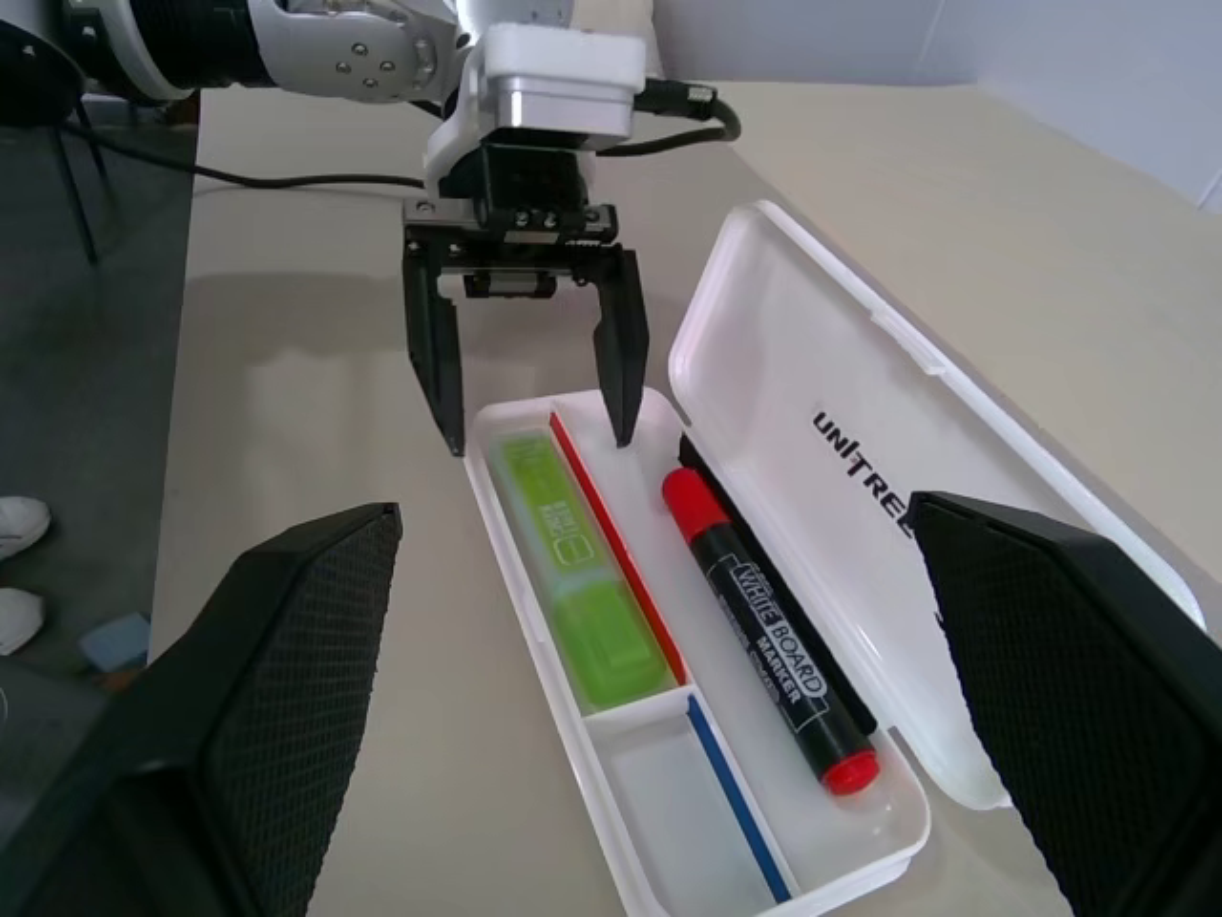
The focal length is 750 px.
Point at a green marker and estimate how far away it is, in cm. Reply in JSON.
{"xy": [613, 658], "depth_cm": 21.2}
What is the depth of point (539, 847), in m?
0.207
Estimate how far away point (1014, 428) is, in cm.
18.0
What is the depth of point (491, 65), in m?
0.187
